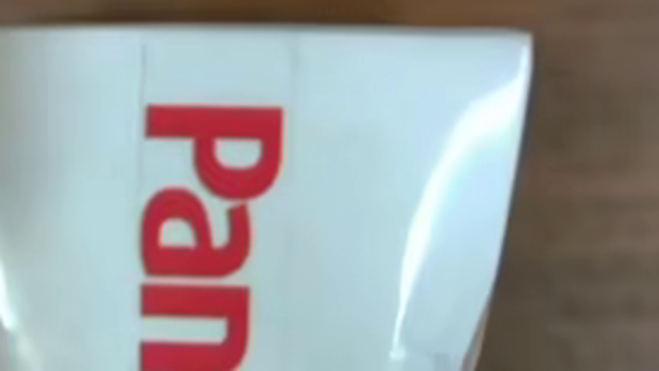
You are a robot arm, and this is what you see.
The distance between the lens and point 315,204 is 65 millimeters.
Of point 506,70 and point 171,13, the camera is closer to point 506,70.
Point 32,168 has a depth from the camera of 62 millimeters.
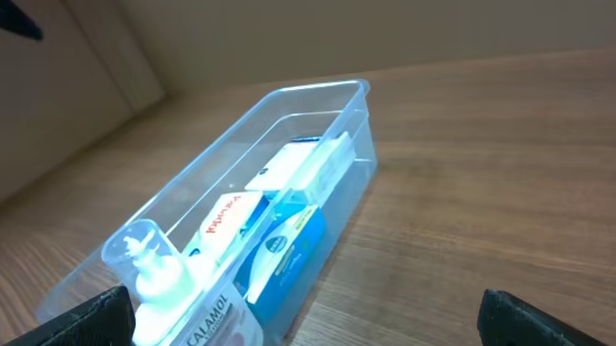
The distance between the lens and point 401,334 is 241 millimeters.
Of point 274,76 and point 380,97, the camera is closer to point 380,97.
Point 133,273 has a depth from the camera of 196 millimeters.
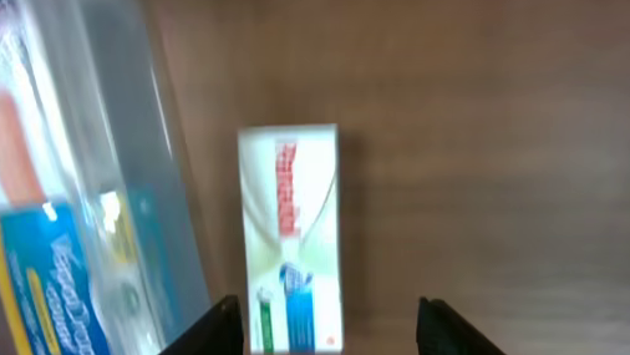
The distance between the lens and point 333,9 is 217 millimeters.
Point 377,104 has a depth from the camera of 222 millimeters.
